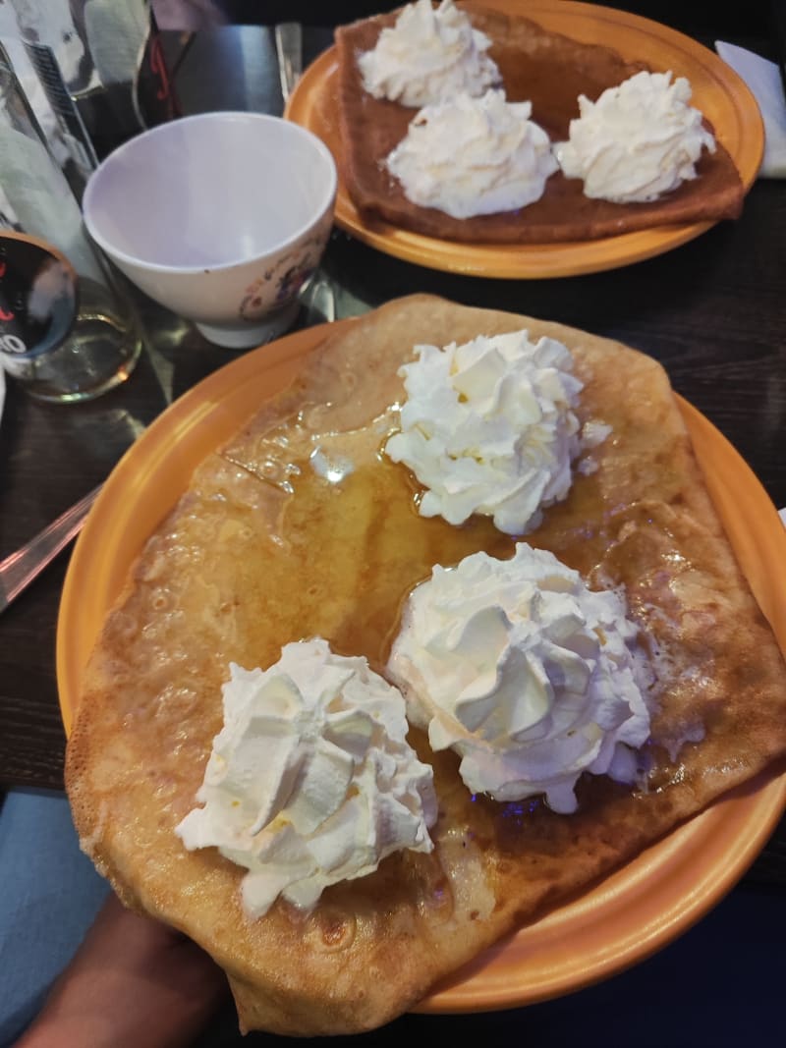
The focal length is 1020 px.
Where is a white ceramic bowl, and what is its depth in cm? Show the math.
Pixel: (217, 218)
Edge pixels: (84, 189), (324, 246)
Span in pixels = sqrt((324 - 84)^2 + (246 - 189)^2) = 247 px
Physical span ≈ 10.7 cm
Distance = focal length * physical span / span in pixels = 1020 * 10.7 / 247 = 44.2 cm
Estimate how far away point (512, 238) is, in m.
0.470
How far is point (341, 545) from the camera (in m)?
0.372
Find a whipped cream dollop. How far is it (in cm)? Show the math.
Pixel: (310, 777)
Edge pixels: (260, 915), (348, 657)
Span in pixels = sqrt((348 - 260)^2 + (915 - 657)^2) = 273 px
Physical span ≈ 8.3 cm
Distance = focal length * physical span / span in pixels = 1020 * 8.3 / 273 = 31.0 cm
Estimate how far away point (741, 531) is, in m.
0.373
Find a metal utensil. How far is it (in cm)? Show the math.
Pixel: (289, 55)
Edge pixels: (285, 100), (289, 22)
Span in pixels = sqrt((289 - 285)^2 + (100 - 22)^2) = 78 px
Physical span ≈ 4.6 cm
Distance = focal length * physical span / span in pixels = 1020 * 4.6 / 78 = 60.2 cm
